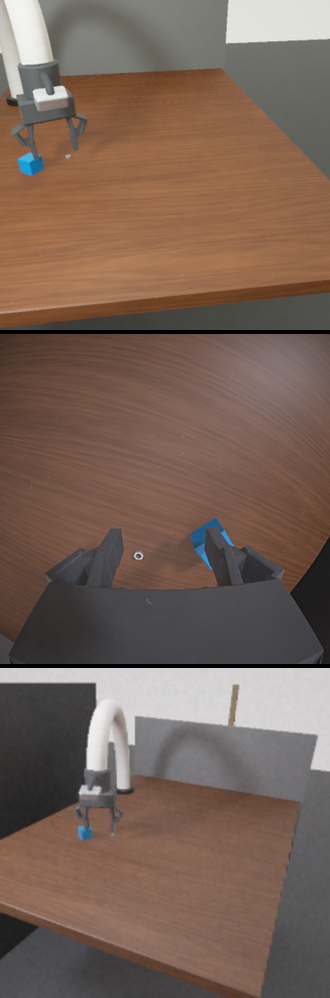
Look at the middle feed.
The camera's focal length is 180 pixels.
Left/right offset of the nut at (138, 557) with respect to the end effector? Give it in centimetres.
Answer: Left 2.9 centimetres.
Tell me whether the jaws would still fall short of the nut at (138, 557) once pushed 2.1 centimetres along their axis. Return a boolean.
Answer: True
